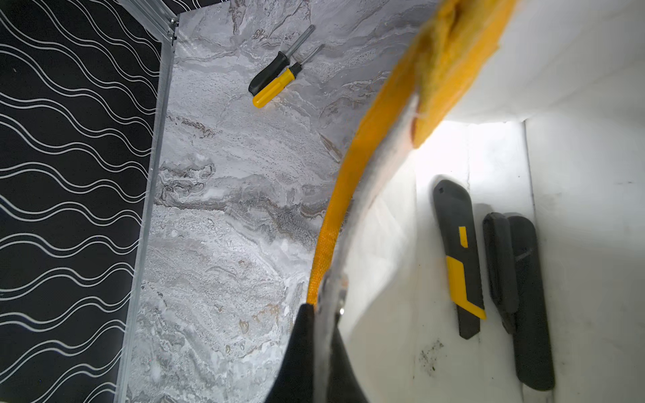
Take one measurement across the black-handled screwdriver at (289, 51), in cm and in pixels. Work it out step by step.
Physical span: about 14.6 cm
Endpoints: (250, 92), (314, 26)
Apparent span = sqrt((314 - 250)^2 + (92 - 26)^2) = 92 px
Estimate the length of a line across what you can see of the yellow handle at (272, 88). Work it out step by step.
Physical span: about 7.4 cm
Endpoints: (254, 105), (291, 72)
Apparent span = sqrt((291 - 254)^2 + (105 - 72)^2) = 50 px
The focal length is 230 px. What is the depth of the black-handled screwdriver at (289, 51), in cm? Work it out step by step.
Distance from the camera = focal length * physical span / apparent span = 230 * 14.6 / 92 = 36.5 cm
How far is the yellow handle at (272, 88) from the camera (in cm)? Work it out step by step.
Distance from the camera = focal length * physical span / apparent span = 230 * 7.4 / 50 = 34.0 cm
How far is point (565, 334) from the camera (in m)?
0.223
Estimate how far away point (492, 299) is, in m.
0.253
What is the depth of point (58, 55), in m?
0.325
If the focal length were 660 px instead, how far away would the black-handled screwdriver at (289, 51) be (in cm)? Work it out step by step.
Distance from the camera = focal length * physical span / apparent span = 660 * 14.6 / 92 = 104.7 cm
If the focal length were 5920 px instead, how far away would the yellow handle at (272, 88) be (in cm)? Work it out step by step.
Distance from the camera = focal length * physical span / apparent span = 5920 * 7.4 / 50 = 876.2 cm
